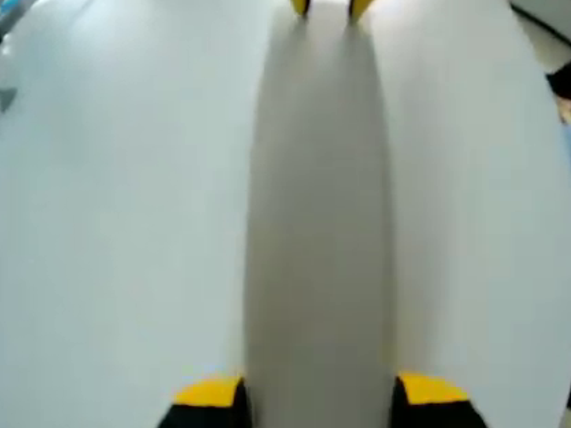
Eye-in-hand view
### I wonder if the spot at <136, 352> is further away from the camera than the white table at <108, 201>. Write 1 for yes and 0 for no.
0

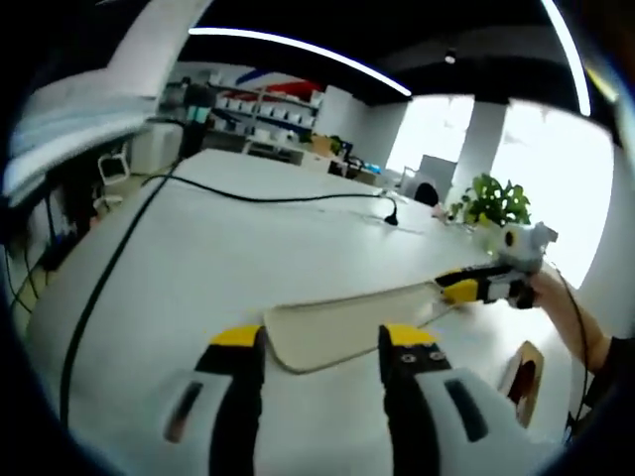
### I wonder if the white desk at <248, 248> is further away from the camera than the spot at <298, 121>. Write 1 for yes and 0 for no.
0

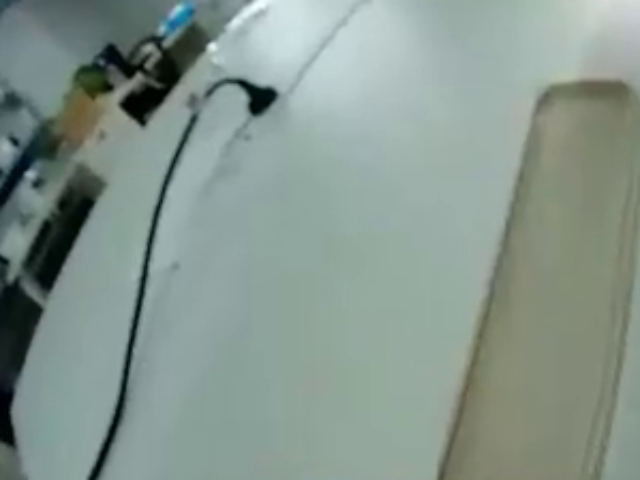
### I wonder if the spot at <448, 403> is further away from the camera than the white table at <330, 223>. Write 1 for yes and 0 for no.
0

